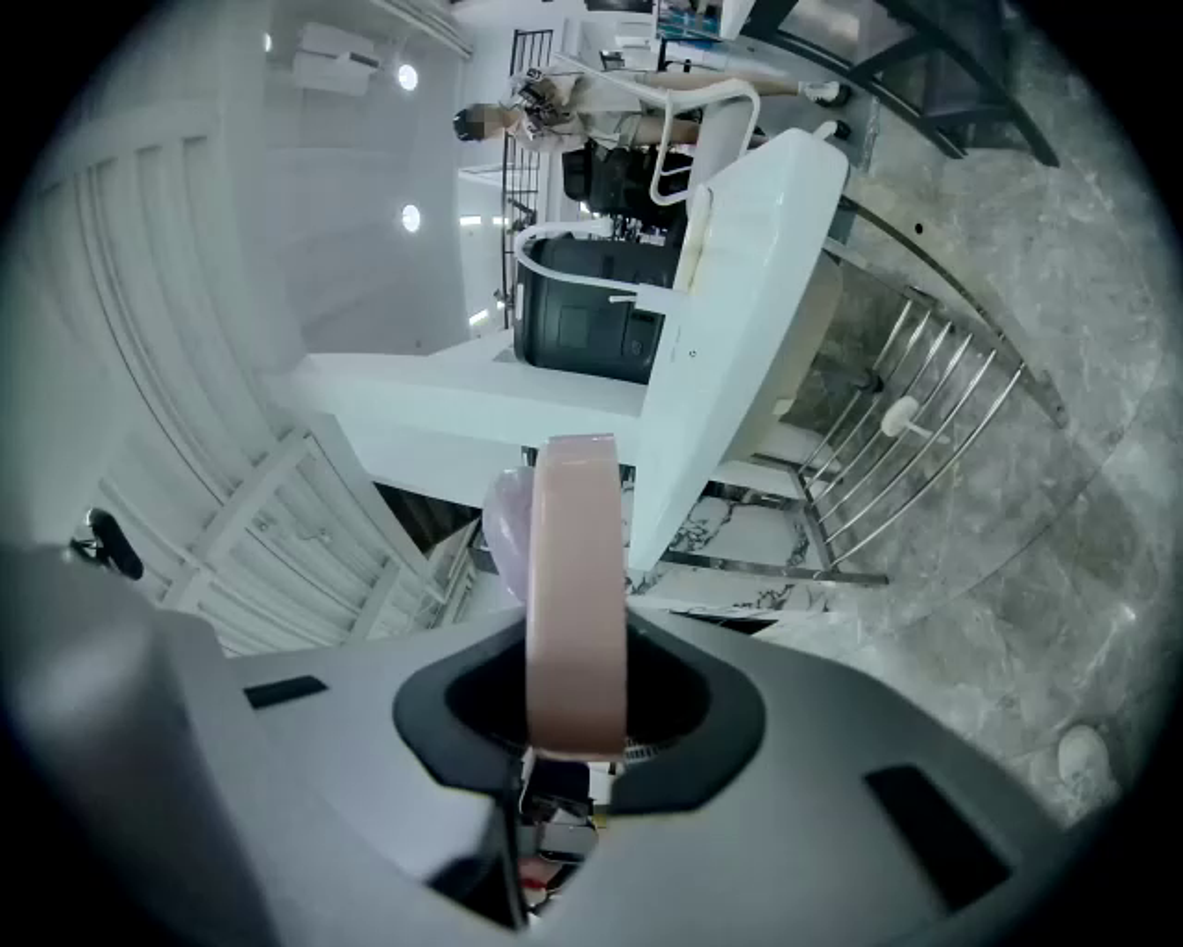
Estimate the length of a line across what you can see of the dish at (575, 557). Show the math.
Real size ≈ 2.9 cm
Edge pixels: (527, 598), (623, 598)
Apparent size = 623 - 527 = 96 px
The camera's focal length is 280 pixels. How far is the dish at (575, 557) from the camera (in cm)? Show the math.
Distance = focal length × real size / apparent size = 280 × 2.9 / 96 = 8.5 cm
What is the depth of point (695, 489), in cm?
37.4
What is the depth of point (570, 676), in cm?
7.1
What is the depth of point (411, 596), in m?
3.133
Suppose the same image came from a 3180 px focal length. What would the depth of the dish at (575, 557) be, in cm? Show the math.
Distance = focal length × real size / apparent size = 3180 × 2.9 / 96 = 96.1 cm
